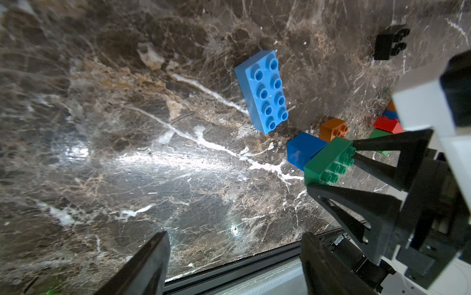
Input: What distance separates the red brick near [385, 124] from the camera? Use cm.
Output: 31.9 cm
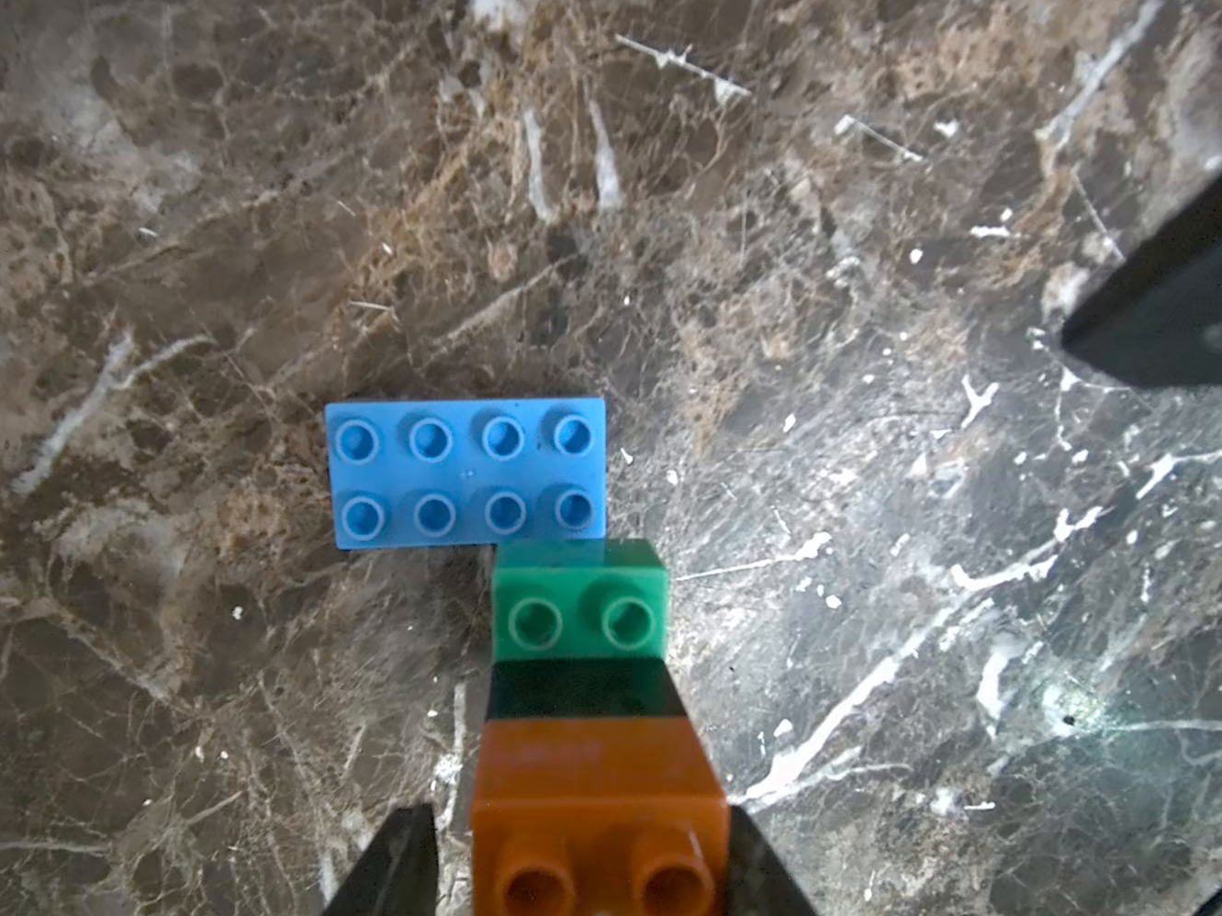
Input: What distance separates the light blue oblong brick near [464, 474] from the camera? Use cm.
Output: 14.3 cm
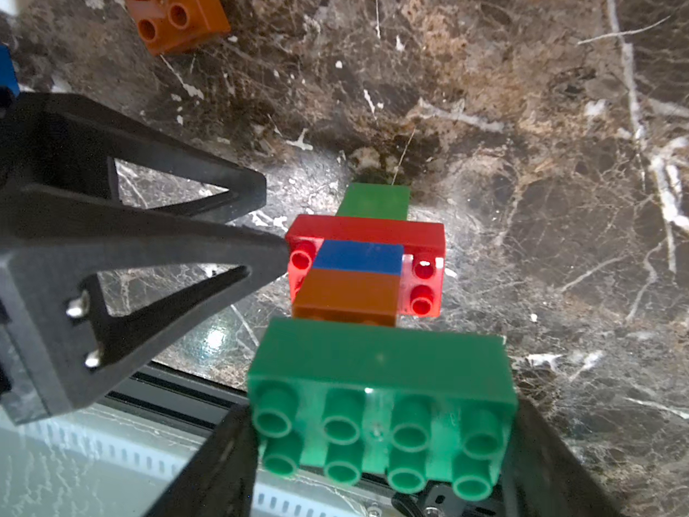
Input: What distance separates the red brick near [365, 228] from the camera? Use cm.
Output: 14.9 cm
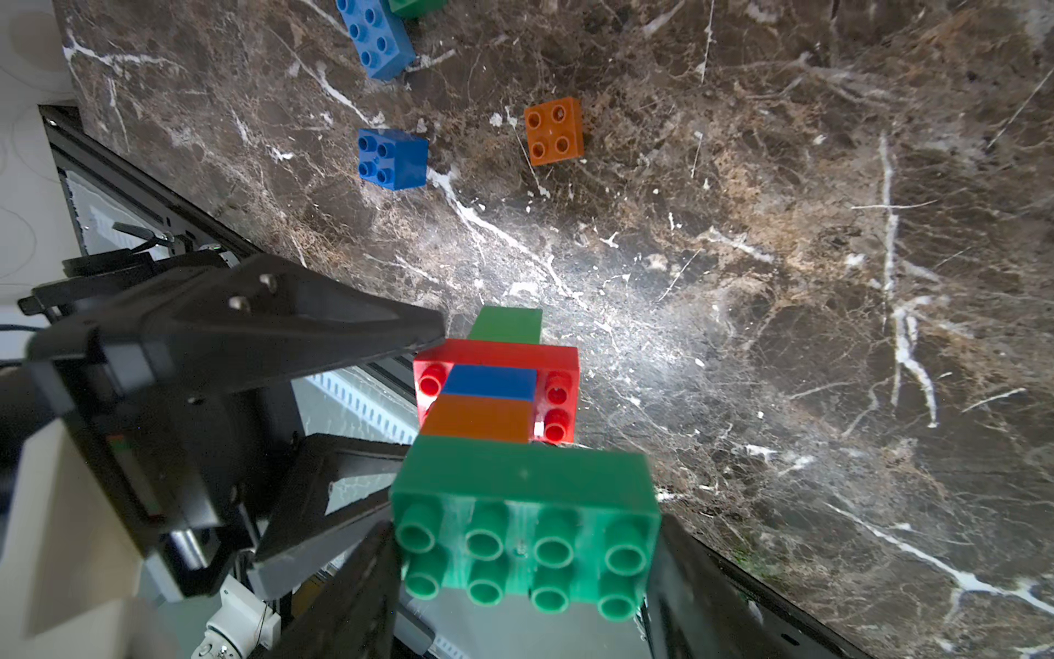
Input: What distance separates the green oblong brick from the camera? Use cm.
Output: 8.5 cm
